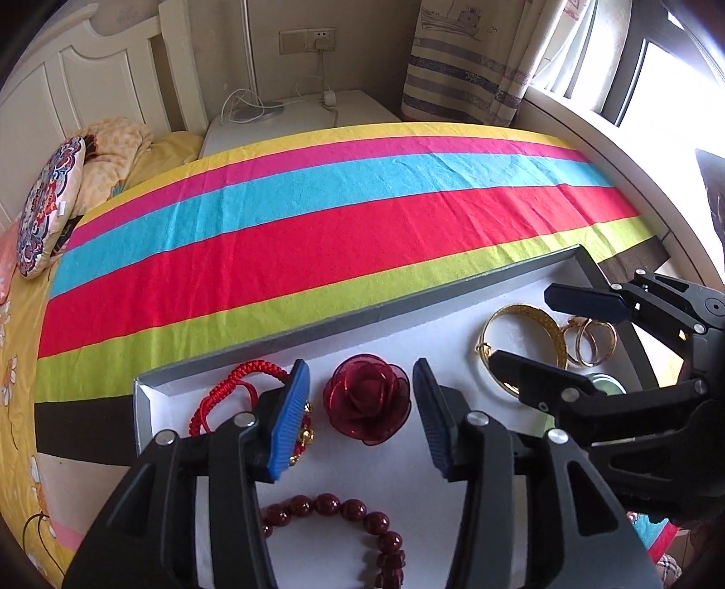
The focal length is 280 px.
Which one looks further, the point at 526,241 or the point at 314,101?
the point at 314,101

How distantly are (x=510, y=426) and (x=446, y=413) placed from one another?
7.5 centimetres

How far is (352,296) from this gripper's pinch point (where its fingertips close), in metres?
0.05

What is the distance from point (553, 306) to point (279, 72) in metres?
0.92

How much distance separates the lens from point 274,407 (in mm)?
83

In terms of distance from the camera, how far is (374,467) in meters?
0.11

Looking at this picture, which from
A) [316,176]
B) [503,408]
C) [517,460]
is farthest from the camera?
[316,176]

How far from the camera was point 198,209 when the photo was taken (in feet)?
0.67

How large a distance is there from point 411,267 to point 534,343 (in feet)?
0.30

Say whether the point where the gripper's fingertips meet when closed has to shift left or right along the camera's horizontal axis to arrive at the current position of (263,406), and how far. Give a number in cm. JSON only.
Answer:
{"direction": "left", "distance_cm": 3.2}

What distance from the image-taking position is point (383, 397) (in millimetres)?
111

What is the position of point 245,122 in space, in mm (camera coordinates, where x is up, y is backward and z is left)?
(475, -599, 313)

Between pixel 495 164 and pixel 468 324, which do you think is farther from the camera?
pixel 495 164

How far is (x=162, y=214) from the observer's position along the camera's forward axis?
202mm

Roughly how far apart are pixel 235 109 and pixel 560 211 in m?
0.85

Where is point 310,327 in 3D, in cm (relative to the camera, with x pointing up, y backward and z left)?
(-1.3, -11.8, 2.2)

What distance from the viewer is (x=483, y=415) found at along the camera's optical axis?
2.93 inches

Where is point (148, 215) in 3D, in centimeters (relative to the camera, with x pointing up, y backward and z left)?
(7.9, -20.2, 20.4)

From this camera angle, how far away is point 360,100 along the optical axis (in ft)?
2.27

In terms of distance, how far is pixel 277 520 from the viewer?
8.9 centimetres

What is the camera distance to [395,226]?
0.20 m

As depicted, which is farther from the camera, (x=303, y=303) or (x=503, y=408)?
(x=303, y=303)

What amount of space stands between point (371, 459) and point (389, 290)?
3.77 inches

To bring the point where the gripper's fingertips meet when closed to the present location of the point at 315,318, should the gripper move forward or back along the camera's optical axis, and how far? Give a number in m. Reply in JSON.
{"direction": "forward", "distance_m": 0.024}

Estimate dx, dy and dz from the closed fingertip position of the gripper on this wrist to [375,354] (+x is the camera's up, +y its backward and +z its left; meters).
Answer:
(0.006, -0.010, -0.008)

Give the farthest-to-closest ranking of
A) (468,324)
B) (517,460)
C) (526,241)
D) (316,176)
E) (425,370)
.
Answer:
1. (316,176)
2. (526,241)
3. (468,324)
4. (425,370)
5. (517,460)

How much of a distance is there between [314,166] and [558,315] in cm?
23.4
